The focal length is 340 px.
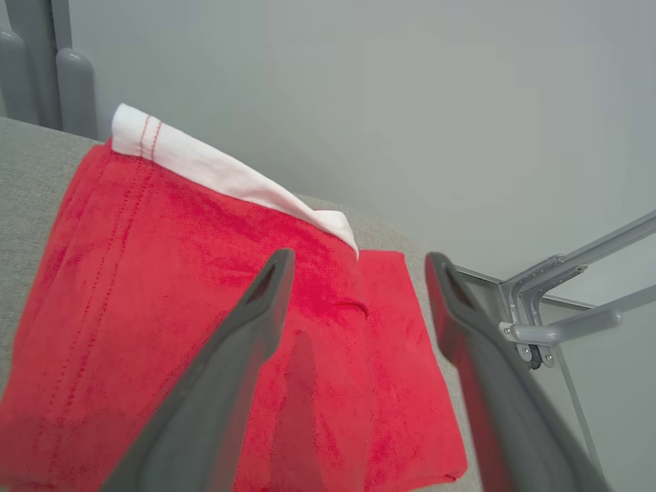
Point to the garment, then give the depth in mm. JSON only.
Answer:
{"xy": [152, 286], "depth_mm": 143}

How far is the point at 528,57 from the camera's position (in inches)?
16.03

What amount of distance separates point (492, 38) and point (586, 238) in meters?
0.607

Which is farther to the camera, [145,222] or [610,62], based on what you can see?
[610,62]

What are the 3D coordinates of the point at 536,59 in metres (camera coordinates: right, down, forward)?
(0.276, -0.248, 0.410)

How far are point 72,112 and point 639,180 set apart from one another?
38.11 inches

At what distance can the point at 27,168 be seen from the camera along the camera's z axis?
0.211 m

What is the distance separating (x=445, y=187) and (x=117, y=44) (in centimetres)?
52.6

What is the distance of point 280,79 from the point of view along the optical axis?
44.6 cm

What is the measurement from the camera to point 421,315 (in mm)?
263

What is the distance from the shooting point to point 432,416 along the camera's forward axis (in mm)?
210

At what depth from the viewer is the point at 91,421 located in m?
0.117

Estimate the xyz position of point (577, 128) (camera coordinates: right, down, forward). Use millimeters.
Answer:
(403, -192, 495)

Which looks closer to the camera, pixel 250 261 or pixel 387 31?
pixel 250 261

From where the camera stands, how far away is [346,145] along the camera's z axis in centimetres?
53.2

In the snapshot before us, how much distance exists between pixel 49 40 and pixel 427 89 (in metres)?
0.474

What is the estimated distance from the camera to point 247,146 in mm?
537

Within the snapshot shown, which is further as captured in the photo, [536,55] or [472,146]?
[472,146]
